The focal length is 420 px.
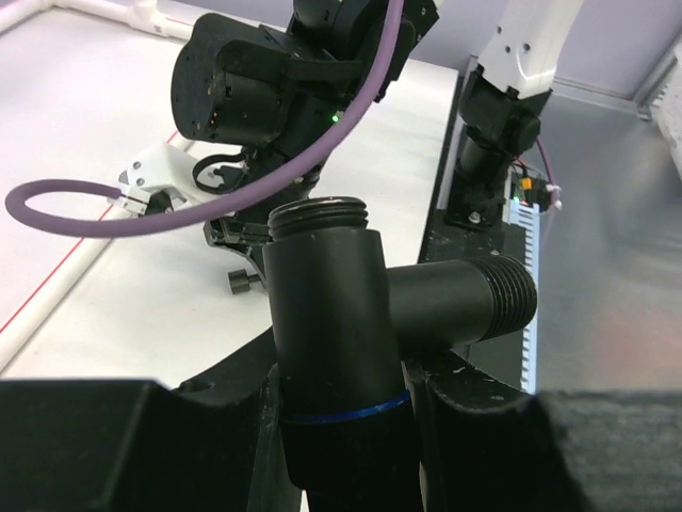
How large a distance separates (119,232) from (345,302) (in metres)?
0.181

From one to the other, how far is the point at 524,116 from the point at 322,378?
44.2cm

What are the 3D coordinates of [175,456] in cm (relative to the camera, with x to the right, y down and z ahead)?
(-1.3, 1.5, 3.1)

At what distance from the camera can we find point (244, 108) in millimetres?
238

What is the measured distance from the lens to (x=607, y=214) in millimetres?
542

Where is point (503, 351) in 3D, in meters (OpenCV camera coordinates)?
(0.156, 0.094, 0.412)

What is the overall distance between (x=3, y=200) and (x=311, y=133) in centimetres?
40.4

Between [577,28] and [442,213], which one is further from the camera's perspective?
[577,28]

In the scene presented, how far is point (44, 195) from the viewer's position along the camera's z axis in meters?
0.472

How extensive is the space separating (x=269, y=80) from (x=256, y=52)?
0.058ft

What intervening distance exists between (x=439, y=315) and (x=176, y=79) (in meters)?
0.238

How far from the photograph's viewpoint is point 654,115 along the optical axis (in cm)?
67.1

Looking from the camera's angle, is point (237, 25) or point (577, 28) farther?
point (577, 28)

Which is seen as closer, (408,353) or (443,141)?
(408,353)

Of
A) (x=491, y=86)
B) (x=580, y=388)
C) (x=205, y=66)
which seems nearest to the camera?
(x=205, y=66)

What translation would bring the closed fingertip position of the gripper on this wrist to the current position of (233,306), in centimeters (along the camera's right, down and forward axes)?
(-11.3, 3.1, 26.6)

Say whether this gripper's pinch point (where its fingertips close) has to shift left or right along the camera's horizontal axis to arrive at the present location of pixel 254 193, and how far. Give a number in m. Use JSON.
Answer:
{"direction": "left", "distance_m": 0.049}

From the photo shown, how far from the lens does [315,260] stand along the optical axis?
0.242ft

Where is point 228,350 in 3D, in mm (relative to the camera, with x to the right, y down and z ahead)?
(-110, 88, 390)

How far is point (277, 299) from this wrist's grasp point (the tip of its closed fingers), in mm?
73

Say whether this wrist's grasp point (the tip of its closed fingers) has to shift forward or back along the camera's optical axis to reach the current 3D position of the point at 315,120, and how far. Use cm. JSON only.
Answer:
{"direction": "forward", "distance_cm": 12.6}

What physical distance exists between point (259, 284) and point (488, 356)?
0.785 feet

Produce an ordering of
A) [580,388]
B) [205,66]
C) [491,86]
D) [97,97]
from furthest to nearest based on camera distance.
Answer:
[97,97], [491,86], [580,388], [205,66]

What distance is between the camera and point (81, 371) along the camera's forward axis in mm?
364

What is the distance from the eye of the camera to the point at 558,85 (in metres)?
0.704

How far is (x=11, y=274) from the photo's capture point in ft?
1.351

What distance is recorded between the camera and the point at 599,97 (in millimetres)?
696
